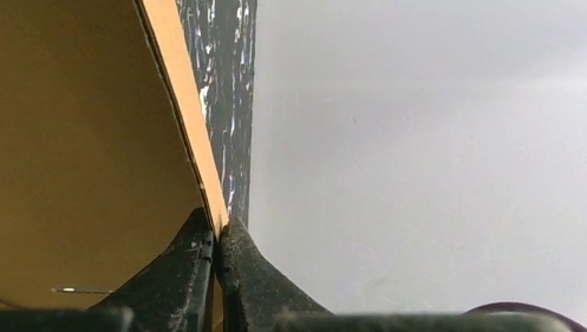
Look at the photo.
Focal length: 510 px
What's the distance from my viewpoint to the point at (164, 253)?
107 millimeters

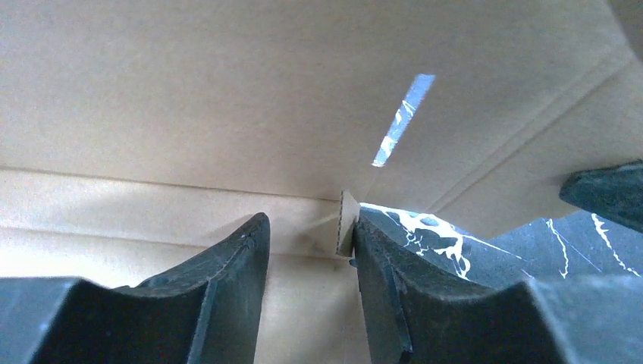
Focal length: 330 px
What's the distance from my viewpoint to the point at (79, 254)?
146 millimeters

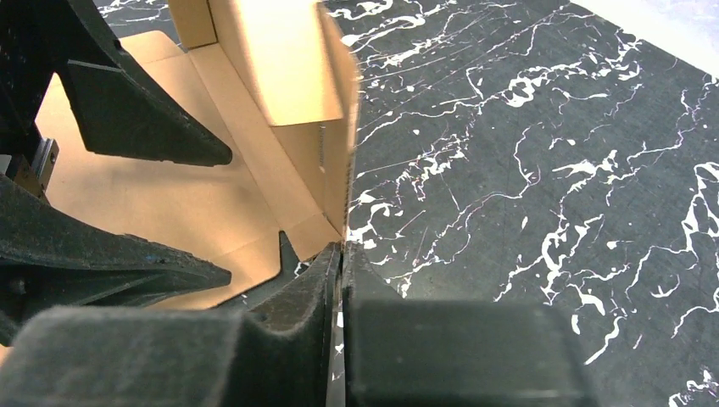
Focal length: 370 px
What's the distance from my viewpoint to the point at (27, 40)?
143 millimeters

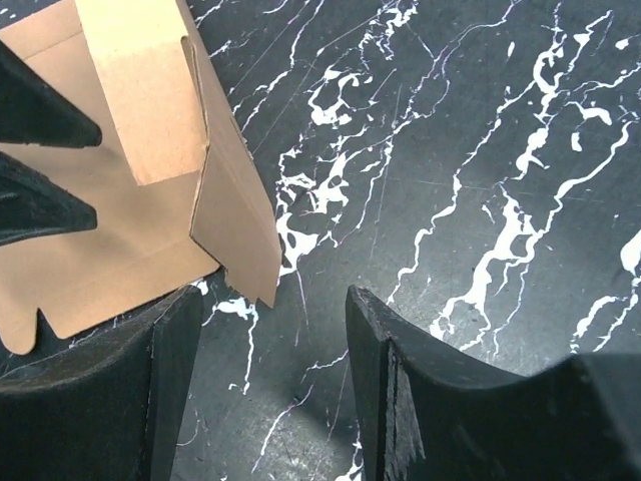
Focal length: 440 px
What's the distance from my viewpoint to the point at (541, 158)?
247 millimeters

